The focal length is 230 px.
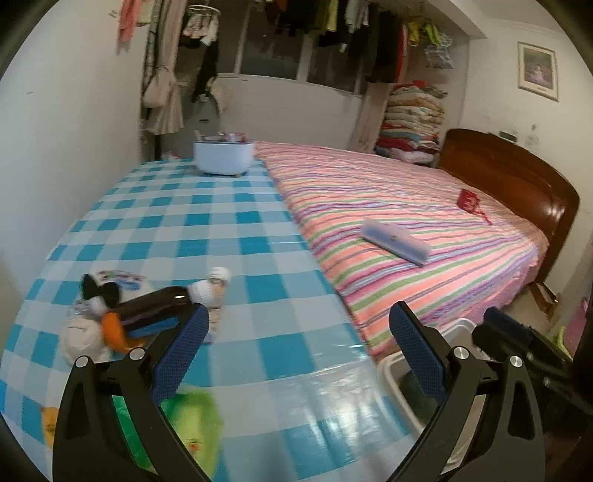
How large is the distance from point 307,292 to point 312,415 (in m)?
0.179

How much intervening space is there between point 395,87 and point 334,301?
3099mm

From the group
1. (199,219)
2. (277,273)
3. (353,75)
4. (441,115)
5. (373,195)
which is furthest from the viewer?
(353,75)

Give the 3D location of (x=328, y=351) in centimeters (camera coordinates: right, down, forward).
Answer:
(3.6, 12.6, 24.5)

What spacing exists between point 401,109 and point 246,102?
1.832 meters

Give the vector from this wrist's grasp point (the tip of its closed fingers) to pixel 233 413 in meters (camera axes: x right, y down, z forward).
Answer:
(-0.061, 0.125, 0.035)

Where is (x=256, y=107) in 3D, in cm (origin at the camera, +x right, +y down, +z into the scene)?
(-47.8, -156.6, 225.7)

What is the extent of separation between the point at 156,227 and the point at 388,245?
18.75 inches

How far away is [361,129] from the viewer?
2.626 meters

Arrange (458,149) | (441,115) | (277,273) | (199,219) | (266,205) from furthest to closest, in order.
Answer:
(441,115)
(458,149)
(266,205)
(199,219)
(277,273)

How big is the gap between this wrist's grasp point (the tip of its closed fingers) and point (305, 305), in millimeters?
181

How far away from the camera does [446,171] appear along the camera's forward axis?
6.667ft

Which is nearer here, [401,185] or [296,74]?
[401,185]

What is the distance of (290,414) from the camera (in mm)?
174

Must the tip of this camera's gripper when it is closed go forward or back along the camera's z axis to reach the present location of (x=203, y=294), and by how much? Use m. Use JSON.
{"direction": "forward", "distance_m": 0.091}

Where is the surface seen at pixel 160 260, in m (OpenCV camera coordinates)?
(-0.230, 0.028, 0.332)

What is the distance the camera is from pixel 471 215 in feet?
2.744

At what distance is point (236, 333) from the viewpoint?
0.248m

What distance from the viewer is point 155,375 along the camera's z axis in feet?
0.186

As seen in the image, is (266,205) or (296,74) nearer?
(266,205)

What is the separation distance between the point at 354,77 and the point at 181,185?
2.872 metres

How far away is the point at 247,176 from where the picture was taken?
0.741 m

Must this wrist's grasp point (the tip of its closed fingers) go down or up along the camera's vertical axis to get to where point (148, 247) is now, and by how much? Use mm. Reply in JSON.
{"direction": "up", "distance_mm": 28}

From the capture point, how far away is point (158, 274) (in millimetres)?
304

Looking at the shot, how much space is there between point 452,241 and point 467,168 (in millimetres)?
1947

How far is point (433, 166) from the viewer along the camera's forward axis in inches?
92.45

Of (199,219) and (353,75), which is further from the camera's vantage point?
(353,75)
